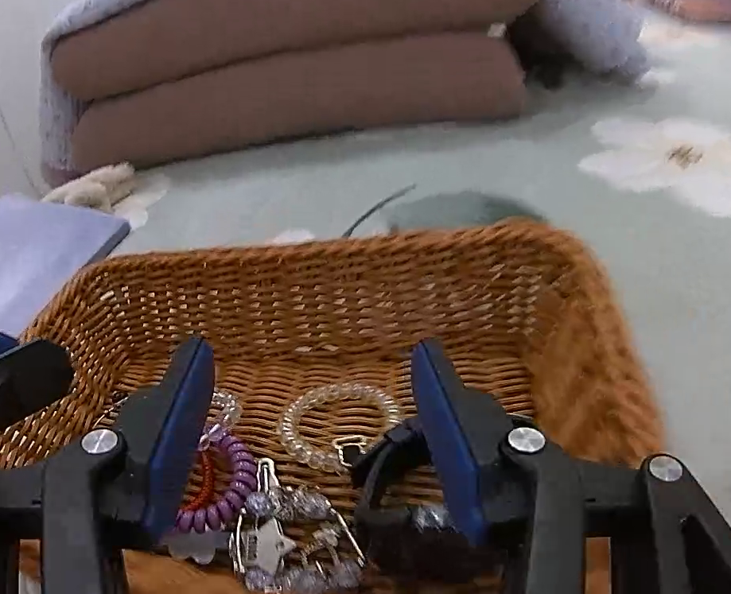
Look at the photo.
Question: What is the Euclidean distance between the spot at pixel (671, 294) and the star charm located at (273, 541)?
Answer: About 9.8 inches.

Question: Give me the direct distance from the spot at pixel (255, 372) to the spot at pixel (616, 245).
Answer: About 9.6 inches.

Question: Depth reading at the star charm located at (273, 541)?
Answer: About 6.5 inches.

Question: How far apart are the spot at pixel (476, 31) and the spot at pixel (708, 361) in real space, point to point?
Answer: About 17.1 inches.

